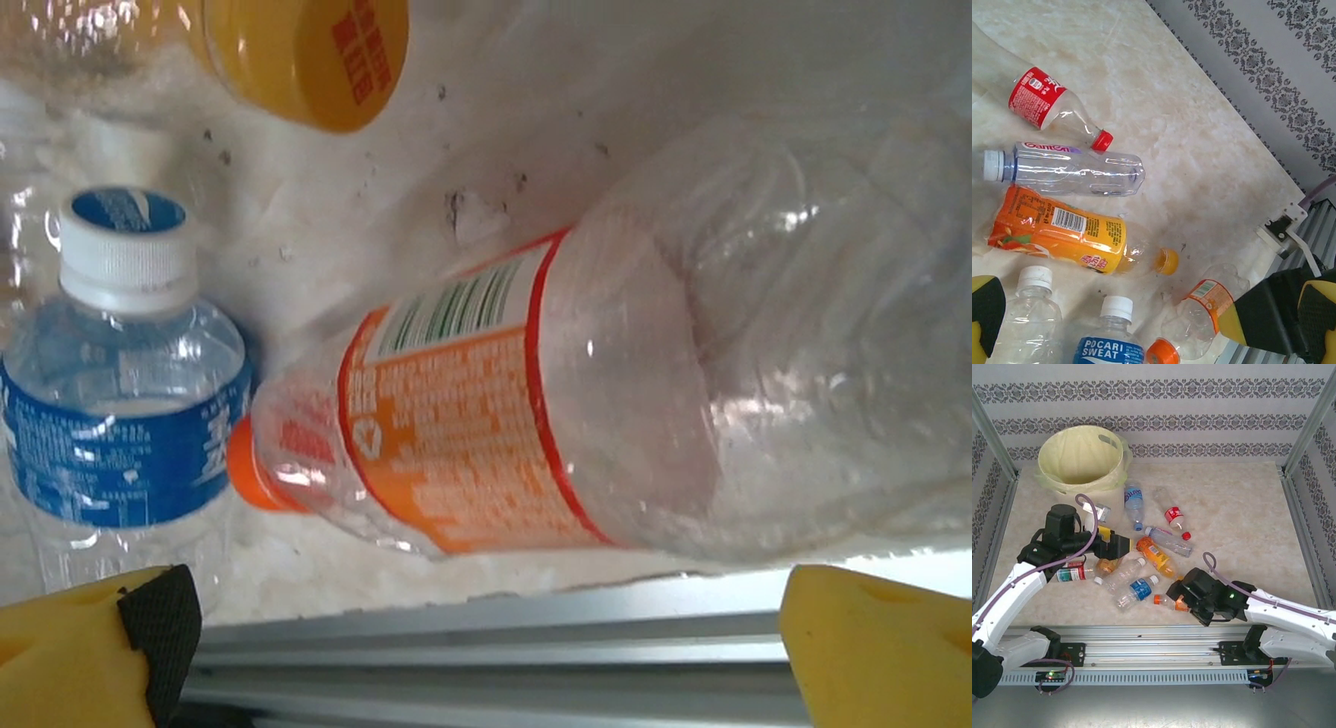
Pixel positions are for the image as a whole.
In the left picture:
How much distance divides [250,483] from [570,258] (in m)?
0.104

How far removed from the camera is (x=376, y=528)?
0.113 metres

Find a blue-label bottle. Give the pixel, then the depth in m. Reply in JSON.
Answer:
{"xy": [123, 426], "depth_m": 0.151}

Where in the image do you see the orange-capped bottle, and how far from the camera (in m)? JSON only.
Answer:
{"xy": [502, 412], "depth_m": 0.078}

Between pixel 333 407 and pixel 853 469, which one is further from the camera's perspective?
pixel 333 407

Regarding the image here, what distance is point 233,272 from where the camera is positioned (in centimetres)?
18.5

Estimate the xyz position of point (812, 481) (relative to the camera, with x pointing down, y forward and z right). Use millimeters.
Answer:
(12, 64, 35)

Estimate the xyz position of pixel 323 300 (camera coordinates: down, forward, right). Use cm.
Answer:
(-2.0, 17.1, -4.6)

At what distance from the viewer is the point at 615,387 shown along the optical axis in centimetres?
7.1

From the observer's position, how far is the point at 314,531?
0.222m

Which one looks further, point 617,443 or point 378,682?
point 378,682

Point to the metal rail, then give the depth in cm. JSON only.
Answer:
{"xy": [486, 646], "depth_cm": 20.6}

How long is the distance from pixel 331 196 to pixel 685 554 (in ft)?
0.401

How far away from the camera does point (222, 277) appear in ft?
0.622

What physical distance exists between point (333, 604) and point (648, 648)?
0.129m

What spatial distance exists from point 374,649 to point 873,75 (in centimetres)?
25.1

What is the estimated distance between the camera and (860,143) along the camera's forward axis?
0.080 meters

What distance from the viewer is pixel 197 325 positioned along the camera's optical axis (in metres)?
0.170

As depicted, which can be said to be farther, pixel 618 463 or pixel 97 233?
pixel 97 233

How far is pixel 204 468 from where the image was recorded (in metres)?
0.175
